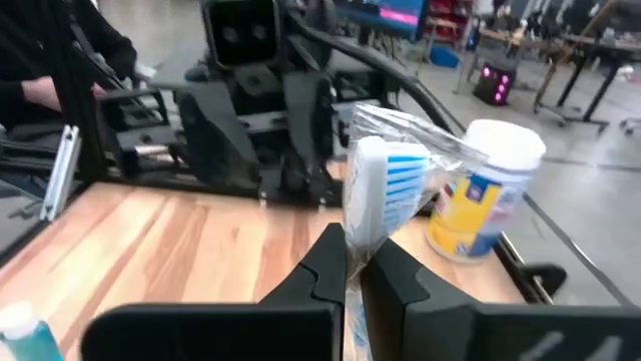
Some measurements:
- farther one between pixel (58, 78) and pixel (551, 52): pixel (551, 52)
- pixel (486, 109) z-depth: 166 inches
- pixel (384, 291) depth (from camera): 3 inches
